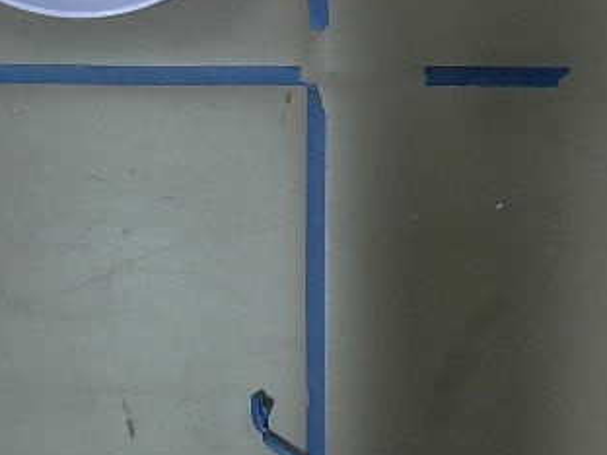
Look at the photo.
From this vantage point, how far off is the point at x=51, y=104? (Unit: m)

0.471

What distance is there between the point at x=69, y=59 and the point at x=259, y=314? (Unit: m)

0.167

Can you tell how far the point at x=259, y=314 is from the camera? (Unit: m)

0.493

